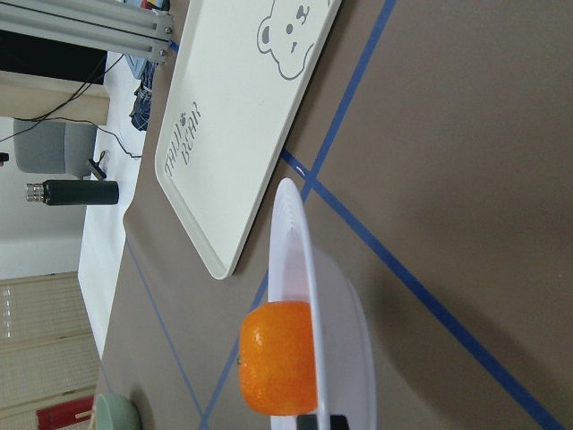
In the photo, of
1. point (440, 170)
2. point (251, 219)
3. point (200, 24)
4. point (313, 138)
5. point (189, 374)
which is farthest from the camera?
point (189, 374)

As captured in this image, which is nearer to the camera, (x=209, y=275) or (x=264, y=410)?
(x=264, y=410)

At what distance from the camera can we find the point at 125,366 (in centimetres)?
84.3

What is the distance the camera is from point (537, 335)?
0.759 feet

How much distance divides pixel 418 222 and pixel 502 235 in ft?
0.187

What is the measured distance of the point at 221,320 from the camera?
1.711ft

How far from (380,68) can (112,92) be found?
1.116m

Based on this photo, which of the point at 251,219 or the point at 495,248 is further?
the point at 251,219

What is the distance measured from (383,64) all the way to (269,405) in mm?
245

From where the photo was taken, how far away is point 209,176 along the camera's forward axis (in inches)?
20.82

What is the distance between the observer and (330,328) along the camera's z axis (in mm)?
163

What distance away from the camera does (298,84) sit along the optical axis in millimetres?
364

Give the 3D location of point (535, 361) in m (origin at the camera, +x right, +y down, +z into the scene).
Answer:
(0.140, 0.083, 0.232)

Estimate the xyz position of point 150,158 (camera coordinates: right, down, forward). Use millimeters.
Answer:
(-228, -93, 690)

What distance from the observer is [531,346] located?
23.4 cm

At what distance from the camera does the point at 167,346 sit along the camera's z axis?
0.664m

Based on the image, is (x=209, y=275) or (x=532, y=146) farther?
(x=209, y=275)

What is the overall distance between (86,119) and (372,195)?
118.1 centimetres

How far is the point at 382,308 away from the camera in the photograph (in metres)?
0.315

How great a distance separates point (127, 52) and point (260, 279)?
386 mm

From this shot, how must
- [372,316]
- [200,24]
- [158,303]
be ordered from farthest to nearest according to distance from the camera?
[158,303]
[200,24]
[372,316]

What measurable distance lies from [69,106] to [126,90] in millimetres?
222

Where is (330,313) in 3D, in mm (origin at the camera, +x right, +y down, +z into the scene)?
(18, 41, 169)
